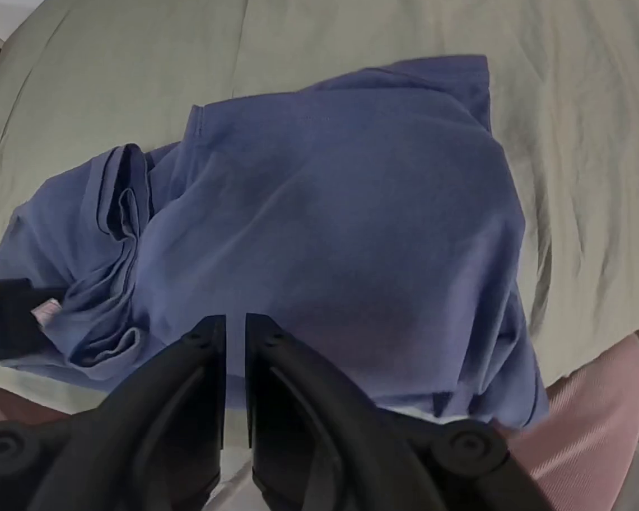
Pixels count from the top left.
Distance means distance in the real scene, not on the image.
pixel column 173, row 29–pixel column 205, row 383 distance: 33.8 cm
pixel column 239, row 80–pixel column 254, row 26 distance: 6.6 cm
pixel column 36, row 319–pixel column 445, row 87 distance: 29.5 cm
